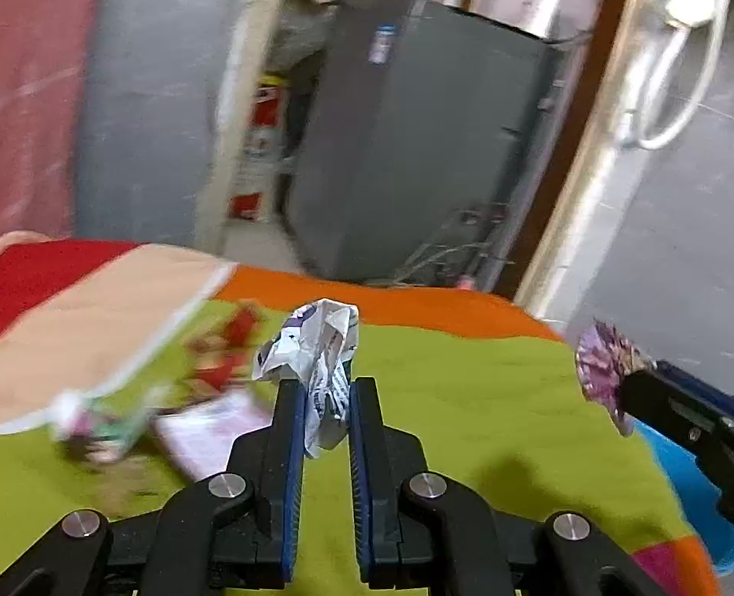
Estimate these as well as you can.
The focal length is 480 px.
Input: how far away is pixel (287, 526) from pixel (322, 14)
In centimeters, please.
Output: 179.9 centimeters
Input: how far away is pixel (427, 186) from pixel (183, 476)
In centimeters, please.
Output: 111.4 centimeters
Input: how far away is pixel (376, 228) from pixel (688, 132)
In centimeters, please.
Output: 80.6 centimeters
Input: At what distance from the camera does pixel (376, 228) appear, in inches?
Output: 48.2 inches
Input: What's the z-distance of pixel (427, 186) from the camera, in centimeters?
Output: 120.9 centimeters
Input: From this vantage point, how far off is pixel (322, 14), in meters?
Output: 1.508 meters
